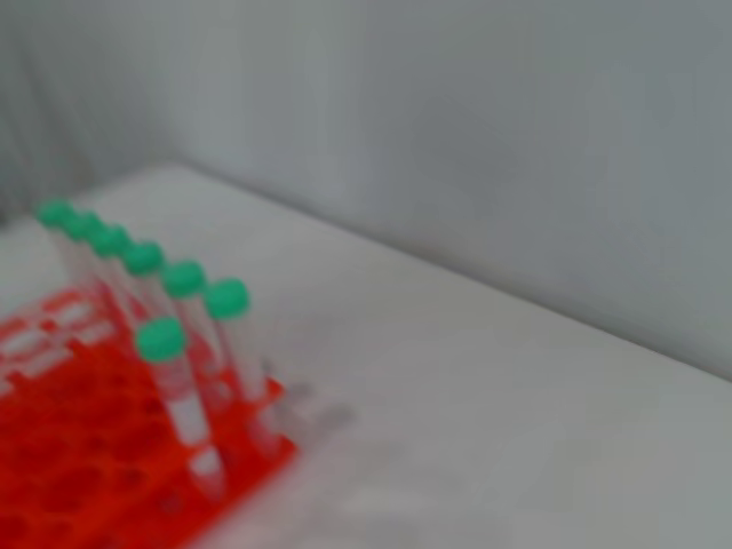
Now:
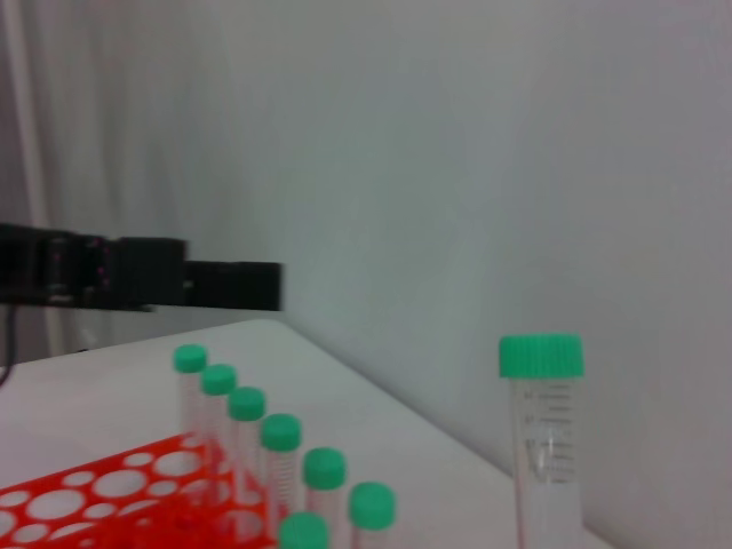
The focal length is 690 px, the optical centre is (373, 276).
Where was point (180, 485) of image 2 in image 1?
[83, 330]
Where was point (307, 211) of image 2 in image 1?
[157, 38]
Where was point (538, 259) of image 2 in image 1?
[377, 34]
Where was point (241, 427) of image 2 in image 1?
[109, 263]
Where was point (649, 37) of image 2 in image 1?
out of view
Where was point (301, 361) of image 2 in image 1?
[198, 196]
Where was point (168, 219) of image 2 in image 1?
[33, 82]
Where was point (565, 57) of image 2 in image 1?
out of view
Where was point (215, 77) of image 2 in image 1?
out of view
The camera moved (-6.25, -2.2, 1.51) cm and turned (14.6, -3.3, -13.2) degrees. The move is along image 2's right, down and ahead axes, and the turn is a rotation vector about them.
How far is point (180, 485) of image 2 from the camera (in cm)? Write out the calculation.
Match in image 1: (83, 330)
Lens distortion: small
With the camera's turn undone = (83, 330) rotated by (-14.6, 3.3, 13.2) degrees = (93, 443)
Shift in x = 93 - 180 = -87 px
Pixels from centre = 93 - 373 = -280 px
Depth = (focal length * move right - pixels from centre * move ahead) / shift = (690 * (-6.25) - (-280) * 1.51) / (-87) = (-4312.5 - (-422.8)) / (-87) = -3889.7 / (-87) = 44.7 cm
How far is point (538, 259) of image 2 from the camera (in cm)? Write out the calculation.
Match in image 1: (377, 34)
Lens distortion: small
With the camera's turn undone = (377, 34) rotated by (-14.6, 3.3, 13.2) degrees = (448, 228)
Shift in x = 448 - 538 = -90 px
Pixels from centre = 448 - 373 = 75 px
Depth = (focal length * move right - pixels from centre * move ahead) / shift = (690 * (-6.25) - 75 * 1.51) / (-90) = (-4312.5 - 113.25) / (-90) = -4425.75 / (-90) = 49.2 cm
